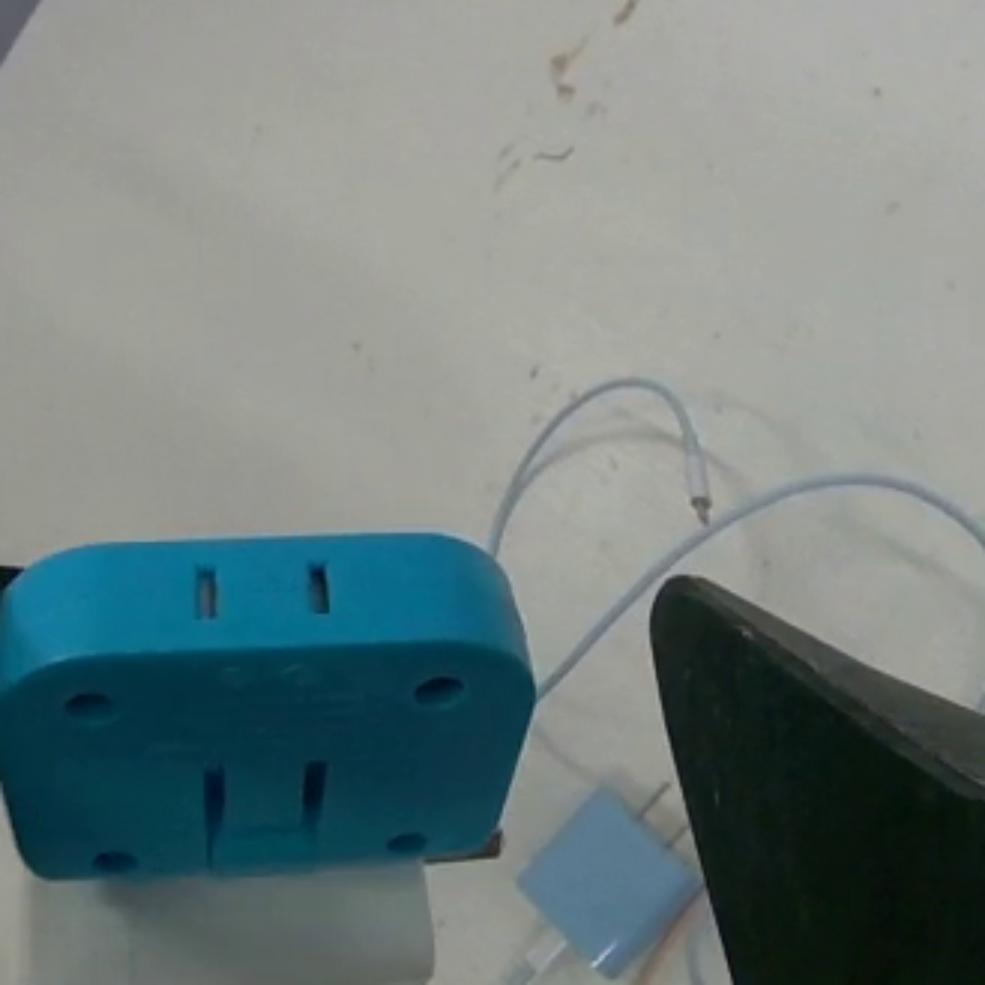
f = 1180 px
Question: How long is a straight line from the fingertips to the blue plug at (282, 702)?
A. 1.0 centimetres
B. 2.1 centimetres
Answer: B

